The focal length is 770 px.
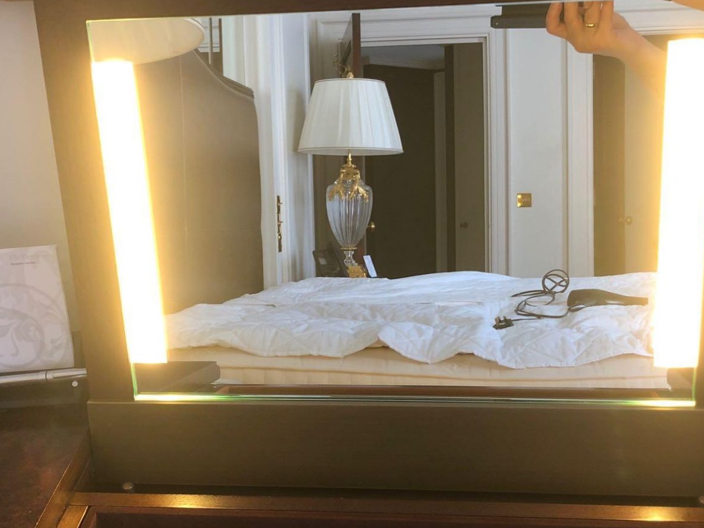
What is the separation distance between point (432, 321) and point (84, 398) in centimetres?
37

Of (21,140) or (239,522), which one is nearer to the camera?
(239,522)

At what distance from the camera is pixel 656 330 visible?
0.64 m

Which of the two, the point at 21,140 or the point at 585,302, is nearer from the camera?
the point at 585,302

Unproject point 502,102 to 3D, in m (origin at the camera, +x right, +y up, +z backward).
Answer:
(0.13, 0.14, -0.67)

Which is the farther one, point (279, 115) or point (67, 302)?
point (67, 302)

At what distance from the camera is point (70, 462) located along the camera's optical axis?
68 centimetres

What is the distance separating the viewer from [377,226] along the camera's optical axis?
27.4 inches

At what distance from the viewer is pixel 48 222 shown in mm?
952

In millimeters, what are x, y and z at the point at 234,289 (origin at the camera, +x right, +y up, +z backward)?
(-110, -24, -722)

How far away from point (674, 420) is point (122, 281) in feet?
1.59

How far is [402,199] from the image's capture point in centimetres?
69

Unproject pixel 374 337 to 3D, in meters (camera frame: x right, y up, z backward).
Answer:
(0.02, -0.07, -0.69)

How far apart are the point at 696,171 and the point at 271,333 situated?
38 cm

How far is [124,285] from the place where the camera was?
69 cm

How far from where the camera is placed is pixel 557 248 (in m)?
0.67

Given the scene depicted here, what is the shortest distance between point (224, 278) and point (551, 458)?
1.10 feet

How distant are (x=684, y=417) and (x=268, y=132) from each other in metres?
0.44

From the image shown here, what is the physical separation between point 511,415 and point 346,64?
33cm

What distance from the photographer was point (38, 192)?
3.10 feet

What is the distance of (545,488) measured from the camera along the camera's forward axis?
64cm
